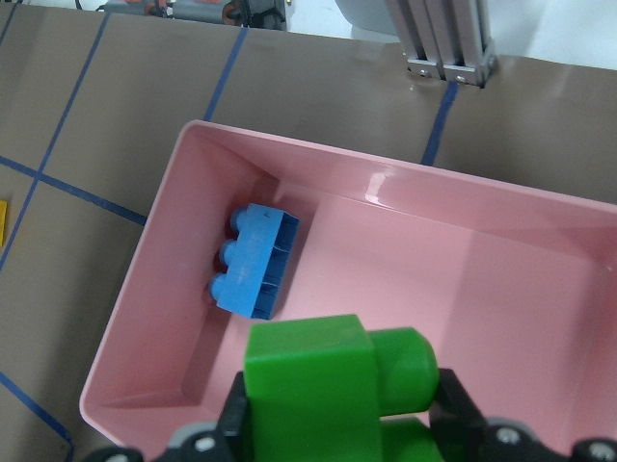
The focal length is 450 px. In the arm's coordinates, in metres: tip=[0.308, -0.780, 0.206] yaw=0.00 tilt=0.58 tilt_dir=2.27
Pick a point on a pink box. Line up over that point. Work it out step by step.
Pink box: pixel (497, 269)
Spot straight below the gripper: (343, 392)
Error right in the image ≈ 0.055 m
Error up in the image ≈ 0.080 m
Image right, in the arm's axes = (cos(yaw), sin(yaw)) = (cos(0.00), sin(0.00)) = (1.000, 0.000)
Image up, in the arm's axes = (-sin(yaw), cos(yaw)) = (0.000, 1.000)
Move = error right * image right + error up * image up = 0.055 * (1.000, 0.000) + 0.080 * (0.000, 1.000) = (0.055, 0.080) m
New position = tip + move = (0.308, -0.780) + (0.055, 0.080) = (0.363, -0.700) m
Length of the move = sqrt(0.055^2 + 0.080^2) = 0.097 m
Lined up before the move (within 0.02 m)? 0.097 >= 0.02, so no
